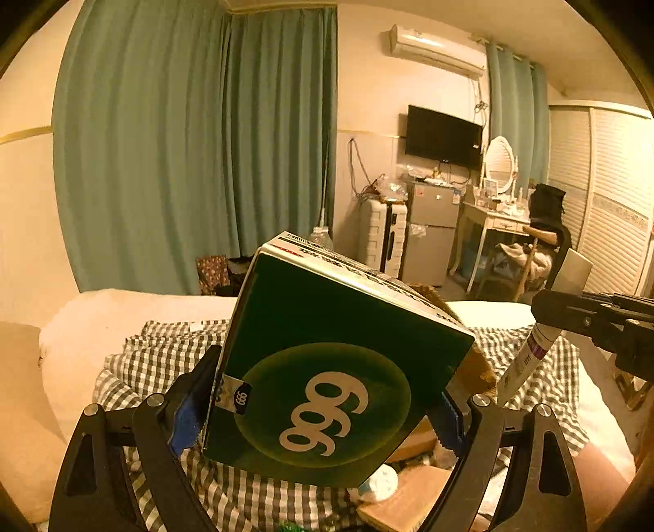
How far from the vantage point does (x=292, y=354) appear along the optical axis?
0.235 ft

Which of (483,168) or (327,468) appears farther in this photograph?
(483,168)

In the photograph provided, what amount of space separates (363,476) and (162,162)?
1.41 m

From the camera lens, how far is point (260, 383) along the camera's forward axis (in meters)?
0.07

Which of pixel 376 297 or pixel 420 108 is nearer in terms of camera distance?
pixel 376 297

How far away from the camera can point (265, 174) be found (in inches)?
75.77

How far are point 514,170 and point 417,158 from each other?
0.99 m

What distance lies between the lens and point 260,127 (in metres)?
1.74

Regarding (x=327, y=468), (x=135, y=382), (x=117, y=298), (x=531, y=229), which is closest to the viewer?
(x=327, y=468)

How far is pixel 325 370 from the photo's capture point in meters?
0.07

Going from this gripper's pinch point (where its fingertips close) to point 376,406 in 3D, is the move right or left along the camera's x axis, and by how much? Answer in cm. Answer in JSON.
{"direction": "right", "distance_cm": 2.1}

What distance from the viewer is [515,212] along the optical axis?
1.55 m

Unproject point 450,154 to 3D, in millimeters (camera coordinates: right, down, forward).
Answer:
(1108, -1040, 1689)

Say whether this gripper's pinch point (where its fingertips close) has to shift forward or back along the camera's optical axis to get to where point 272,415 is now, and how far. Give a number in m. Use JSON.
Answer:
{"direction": "back", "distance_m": 0.053}

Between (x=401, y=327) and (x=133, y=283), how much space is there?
1184mm

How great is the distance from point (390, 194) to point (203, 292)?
56.95 inches

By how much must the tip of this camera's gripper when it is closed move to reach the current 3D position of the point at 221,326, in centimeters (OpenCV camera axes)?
(-20.0, 6.2, 36.5)

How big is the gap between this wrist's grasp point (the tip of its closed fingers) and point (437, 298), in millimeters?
290

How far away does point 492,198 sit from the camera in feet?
5.49

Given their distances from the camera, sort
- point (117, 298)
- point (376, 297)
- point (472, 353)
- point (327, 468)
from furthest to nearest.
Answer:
point (117, 298) > point (472, 353) > point (327, 468) > point (376, 297)

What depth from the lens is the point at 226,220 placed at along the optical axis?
79.82 inches

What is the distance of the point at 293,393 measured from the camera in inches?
2.98

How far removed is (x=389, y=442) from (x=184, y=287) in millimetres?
1538

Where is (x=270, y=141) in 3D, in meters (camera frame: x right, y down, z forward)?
(-0.380, -1.128, 1.802)

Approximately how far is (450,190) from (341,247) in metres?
1.04

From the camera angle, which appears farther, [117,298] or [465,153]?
[465,153]

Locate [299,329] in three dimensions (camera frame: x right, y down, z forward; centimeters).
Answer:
(-0.5, 1.4, 6.9)
